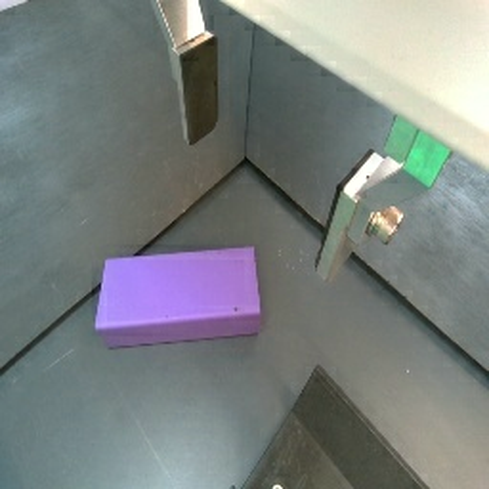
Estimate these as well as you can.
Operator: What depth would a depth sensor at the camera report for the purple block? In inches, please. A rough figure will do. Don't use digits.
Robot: eleven inches
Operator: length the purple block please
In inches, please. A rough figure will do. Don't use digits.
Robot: six inches
